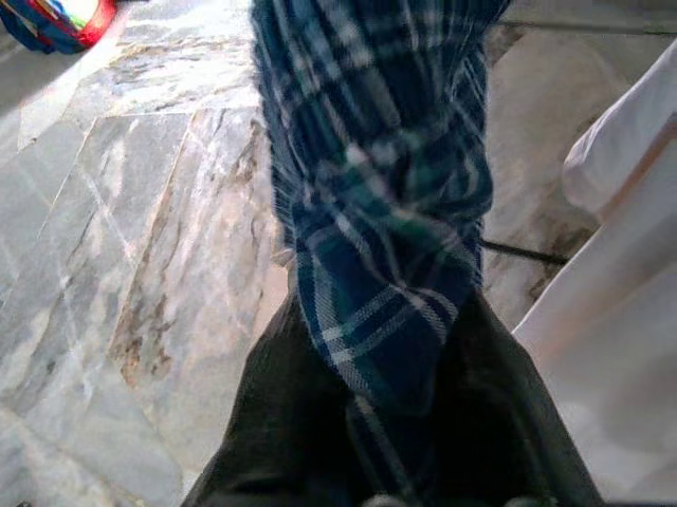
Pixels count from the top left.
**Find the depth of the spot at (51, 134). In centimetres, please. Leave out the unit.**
122.9

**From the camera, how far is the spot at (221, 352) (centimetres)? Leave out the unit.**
85.0

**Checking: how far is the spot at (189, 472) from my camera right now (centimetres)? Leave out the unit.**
76.8

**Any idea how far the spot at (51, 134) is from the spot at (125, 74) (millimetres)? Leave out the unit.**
276

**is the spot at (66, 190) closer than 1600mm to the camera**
yes

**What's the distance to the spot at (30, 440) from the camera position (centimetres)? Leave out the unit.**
84.2

